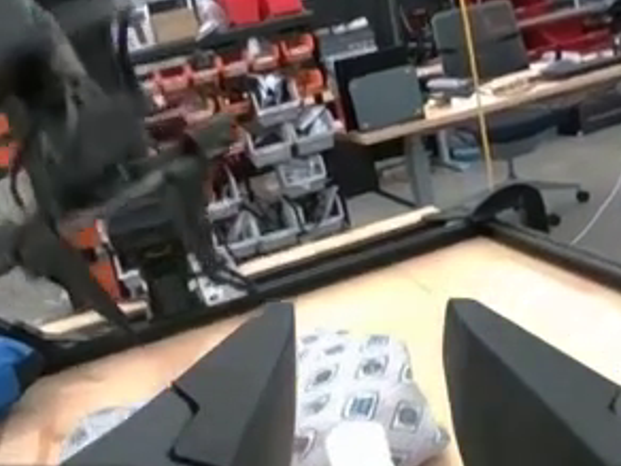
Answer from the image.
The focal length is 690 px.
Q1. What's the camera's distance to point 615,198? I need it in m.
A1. 3.497 meters

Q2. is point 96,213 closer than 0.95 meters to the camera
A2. yes

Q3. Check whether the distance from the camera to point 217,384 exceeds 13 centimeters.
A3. no

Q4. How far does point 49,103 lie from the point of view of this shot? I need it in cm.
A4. 37.5 centimeters

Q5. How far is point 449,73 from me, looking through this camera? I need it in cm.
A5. 313.5 centimeters

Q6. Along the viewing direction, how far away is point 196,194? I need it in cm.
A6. 43.4 centimeters

